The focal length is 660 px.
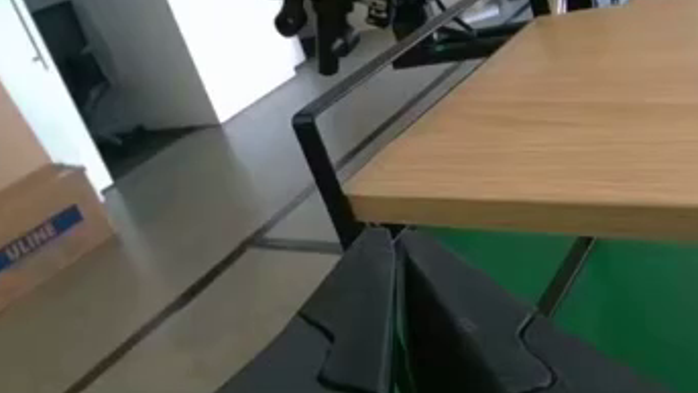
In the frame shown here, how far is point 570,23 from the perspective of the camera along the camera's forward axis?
0.332m

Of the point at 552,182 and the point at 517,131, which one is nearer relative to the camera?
the point at 552,182

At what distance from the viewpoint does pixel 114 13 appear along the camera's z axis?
4.339 meters

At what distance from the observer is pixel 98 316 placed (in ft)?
8.426

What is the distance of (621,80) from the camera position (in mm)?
240

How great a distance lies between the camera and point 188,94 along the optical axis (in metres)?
4.416

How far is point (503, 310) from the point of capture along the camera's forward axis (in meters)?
0.078

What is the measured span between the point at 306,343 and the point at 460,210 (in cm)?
14.4

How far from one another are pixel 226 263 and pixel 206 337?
46.3 cm

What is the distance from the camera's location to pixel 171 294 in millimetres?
2540

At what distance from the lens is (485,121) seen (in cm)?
25.2

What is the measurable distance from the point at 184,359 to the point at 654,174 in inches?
82.46

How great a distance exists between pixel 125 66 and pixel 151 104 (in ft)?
1.038

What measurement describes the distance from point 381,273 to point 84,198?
11.137 ft

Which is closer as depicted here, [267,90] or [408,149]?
[408,149]

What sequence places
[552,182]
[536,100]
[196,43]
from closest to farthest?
1. [552,182]
2. [536,100]
3. [196,43]

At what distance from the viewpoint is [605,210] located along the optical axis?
175 millimetres

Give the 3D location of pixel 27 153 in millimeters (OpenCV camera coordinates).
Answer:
(-1629, -219, 3351)

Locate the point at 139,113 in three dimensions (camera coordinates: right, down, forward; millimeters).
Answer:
(-1488, -595, 4689)

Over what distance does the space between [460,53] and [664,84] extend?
0.690 m

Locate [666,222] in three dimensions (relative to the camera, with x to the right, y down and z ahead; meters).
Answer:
(0.080, 0.007, 0.168)

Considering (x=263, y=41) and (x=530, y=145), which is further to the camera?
(x=263, y=41)

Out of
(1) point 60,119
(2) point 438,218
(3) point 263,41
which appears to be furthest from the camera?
(3) point 263,41
